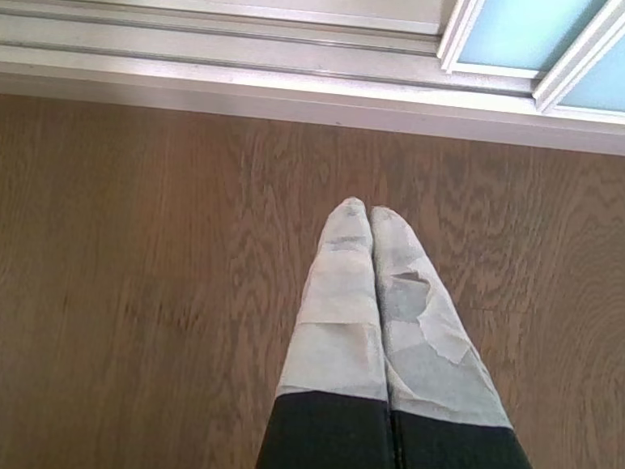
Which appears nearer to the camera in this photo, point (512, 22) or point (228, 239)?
point (512, 22)

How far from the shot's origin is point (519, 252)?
2.054 ft

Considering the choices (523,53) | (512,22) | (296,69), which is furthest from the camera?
(296,69)

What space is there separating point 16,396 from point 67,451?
0.086 metres

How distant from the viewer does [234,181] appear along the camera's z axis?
2.113 feet

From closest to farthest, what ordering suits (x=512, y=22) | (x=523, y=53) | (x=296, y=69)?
1. (x=512, y=22)
2. (x=523, y=53)
3. (x=296, y=69)

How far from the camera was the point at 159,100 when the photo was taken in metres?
0.651

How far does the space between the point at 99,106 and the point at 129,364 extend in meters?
0.321

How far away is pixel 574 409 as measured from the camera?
589mm

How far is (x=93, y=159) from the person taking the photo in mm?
649

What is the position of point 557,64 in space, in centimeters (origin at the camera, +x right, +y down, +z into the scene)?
(24.8, -17.2, 53.0)

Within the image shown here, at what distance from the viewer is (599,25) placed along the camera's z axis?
459 millimetres

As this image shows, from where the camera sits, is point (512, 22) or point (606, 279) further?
point (606, 279)

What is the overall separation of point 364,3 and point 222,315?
39.9 cm

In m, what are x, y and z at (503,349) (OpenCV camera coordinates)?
(0.222, 0.134, 0.602)

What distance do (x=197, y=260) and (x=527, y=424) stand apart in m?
0.425

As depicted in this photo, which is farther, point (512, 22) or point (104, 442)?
point (104, 442)

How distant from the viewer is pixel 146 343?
602 millimetres

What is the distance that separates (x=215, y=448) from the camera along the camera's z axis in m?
0.577

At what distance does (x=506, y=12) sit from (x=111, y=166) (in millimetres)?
472

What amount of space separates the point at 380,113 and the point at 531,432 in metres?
0.406

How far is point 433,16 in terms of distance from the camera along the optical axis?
610 mm

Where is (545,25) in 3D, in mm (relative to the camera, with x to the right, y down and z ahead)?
(224, -201, 505)
